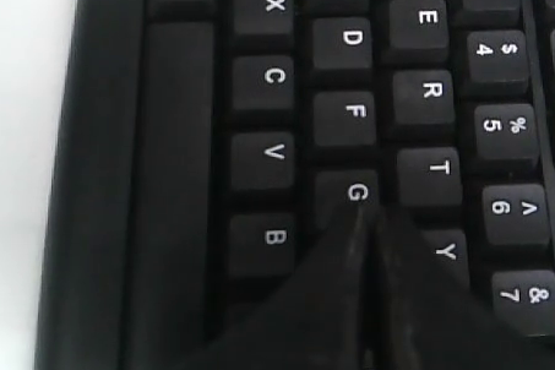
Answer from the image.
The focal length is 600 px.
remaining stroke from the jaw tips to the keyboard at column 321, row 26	0.04 metres
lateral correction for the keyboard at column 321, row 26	left
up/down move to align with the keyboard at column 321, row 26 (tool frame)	up: 0.04 metres
